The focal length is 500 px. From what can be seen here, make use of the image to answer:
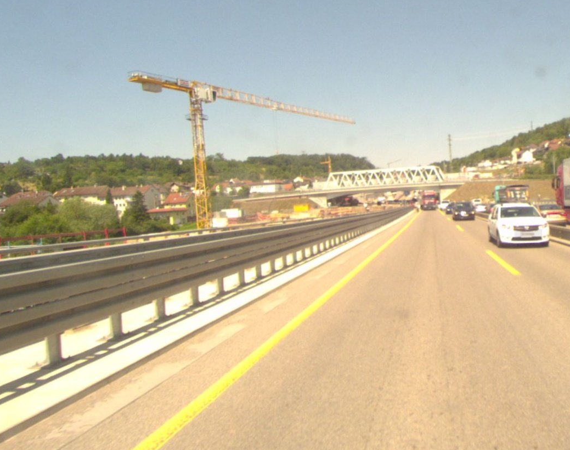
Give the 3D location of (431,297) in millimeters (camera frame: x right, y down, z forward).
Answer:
(2636, 1316, 8612)

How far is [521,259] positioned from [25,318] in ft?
37.9

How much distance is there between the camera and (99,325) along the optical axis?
20.1ft

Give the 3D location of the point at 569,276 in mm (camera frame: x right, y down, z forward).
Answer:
(6011, 1135, 9476)

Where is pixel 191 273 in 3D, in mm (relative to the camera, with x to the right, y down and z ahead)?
(-1226, 700, 8102)

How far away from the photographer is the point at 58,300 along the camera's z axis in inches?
225

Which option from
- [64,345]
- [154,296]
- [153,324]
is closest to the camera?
[64,345]

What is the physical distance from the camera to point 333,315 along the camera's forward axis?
802 centimetres

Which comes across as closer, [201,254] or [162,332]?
[162,332]

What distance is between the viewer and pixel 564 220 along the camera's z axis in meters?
21.8

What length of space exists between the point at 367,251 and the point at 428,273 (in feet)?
21.1

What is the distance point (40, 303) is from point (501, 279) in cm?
795

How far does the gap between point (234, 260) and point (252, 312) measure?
1.18 meters

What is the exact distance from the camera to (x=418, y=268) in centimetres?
1274

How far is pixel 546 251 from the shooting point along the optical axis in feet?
47.6

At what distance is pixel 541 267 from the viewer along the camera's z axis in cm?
1114

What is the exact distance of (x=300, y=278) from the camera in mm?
11923

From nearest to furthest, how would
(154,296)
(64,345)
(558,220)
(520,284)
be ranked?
(64,345) < (154,296) < (520,284) < (558,220)

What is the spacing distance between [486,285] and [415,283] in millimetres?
1551

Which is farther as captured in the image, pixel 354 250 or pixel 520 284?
pixel 354 250

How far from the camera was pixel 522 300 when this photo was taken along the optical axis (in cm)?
769

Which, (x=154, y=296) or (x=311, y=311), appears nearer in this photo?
(x=154, y=296)

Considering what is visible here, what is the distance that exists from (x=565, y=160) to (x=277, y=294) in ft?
78.1
